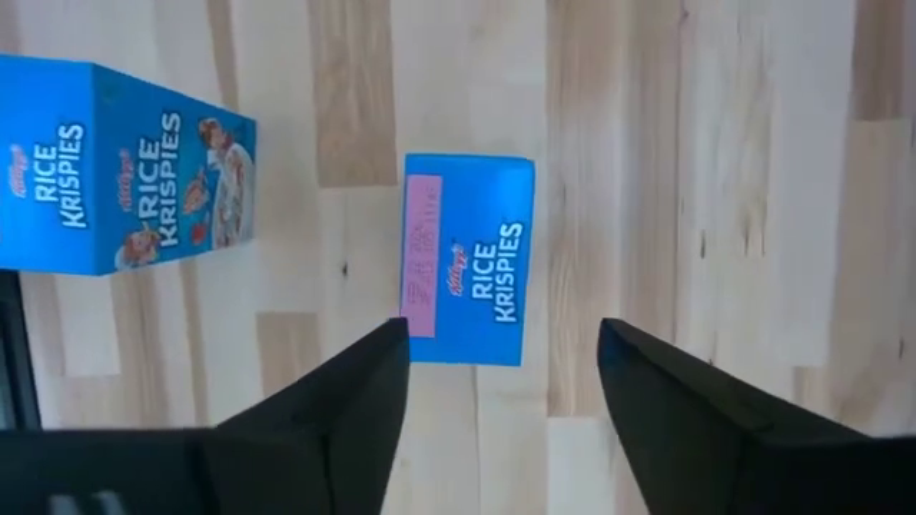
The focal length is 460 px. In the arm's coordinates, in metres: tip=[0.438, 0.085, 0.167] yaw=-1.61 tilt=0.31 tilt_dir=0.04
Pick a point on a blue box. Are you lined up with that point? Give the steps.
Blue box: at (470, 258)
Spot straight below the gripper: (498, 308)
Gap right in the image ≈ -0.010 m
Gap up in the image ≈ 0.018 m
Image right, in the arm's axes = (cos(yaw), sin(yaw)) = (cos(-1.61), sin(-1.61)) = (-0.039, -0.999)
Image up, in the arm's axes = (-sin(yaw), cos(yaw)) = (0.999, -0.039)
Move = gap right × image right + gap up × image up = -0.010 × (-0.039, -0.999) + 0.018 × (0.999, -0.039) = (0.018, 0.009) m
Goal = tip + move = (0.438, 0.085) + (0.018, 0.009) = (0.456, 0.094) m
Length of the move = √(0.018² + 0.009²) = 0.02012 m
Lined up (within 0.02 m)? 0.02012 ≥ 0.02, so no
